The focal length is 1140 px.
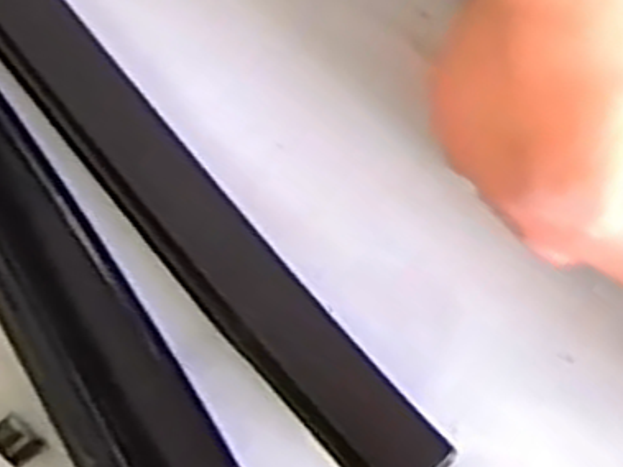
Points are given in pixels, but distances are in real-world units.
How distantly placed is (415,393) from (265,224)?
81mm

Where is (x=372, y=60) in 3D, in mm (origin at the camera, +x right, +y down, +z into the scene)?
(22, -64, 426)

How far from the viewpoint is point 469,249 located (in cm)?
40.4

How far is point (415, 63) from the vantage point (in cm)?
42.3

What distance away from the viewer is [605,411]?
0.385 meters

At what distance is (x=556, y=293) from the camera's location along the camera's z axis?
396 mm

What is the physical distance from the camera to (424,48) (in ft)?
1.384

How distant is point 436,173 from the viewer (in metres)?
0.414

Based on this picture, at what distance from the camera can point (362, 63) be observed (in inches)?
16.77

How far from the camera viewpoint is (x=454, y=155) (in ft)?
1.165

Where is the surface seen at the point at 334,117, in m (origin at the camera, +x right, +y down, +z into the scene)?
(0.009, -0.043, 0.425)

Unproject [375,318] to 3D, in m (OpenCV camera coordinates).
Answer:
(0.023, 0.029, 0.402)

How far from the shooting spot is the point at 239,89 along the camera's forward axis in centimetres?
43.4
